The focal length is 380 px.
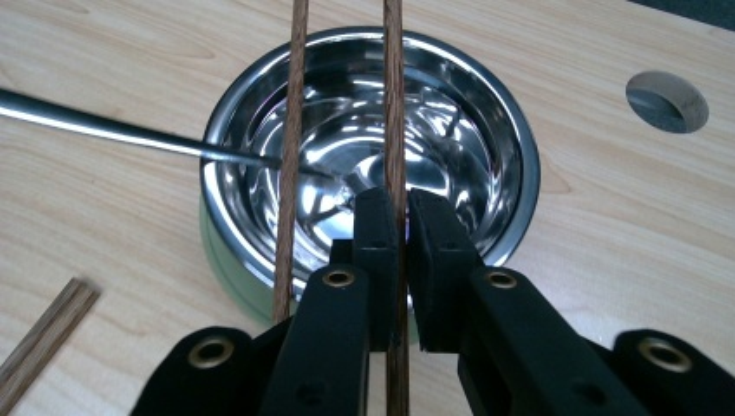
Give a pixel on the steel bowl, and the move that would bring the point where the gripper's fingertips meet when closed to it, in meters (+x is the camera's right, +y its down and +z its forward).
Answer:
(510, 165), offset (0.052, -0.024, 0.046)

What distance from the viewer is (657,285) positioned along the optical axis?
0.187 metres

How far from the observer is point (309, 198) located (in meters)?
0.183

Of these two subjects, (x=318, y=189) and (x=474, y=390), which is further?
(x=318, y=189)

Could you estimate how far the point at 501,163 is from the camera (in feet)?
0.540

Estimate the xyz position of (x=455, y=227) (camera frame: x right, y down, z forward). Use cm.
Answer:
(1.9, 0.4, 8.2)

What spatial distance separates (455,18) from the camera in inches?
10.33

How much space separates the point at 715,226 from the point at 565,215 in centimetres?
8.1

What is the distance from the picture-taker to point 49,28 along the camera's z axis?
0.247 metres

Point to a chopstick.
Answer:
(394, 113)

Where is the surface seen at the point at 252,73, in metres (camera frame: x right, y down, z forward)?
(-0.051, -0.060, 0.169)

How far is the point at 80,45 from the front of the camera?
0.242m

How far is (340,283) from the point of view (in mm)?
69

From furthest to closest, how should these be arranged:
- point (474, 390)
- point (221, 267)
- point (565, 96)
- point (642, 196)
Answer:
point (565, 96) > point (642, 196) > point (221, 267) > point (474, 390)

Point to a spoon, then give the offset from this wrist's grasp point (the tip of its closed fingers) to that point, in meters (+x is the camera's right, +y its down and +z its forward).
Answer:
(106,130), offset (-0.098, -0.033, 0.017)

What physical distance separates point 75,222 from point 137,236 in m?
0.035

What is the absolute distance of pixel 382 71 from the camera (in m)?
0.189

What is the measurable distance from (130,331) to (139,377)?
0.021 meters

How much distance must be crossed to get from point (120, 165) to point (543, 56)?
26.9 centimetres

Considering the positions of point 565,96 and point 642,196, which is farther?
point 565,96
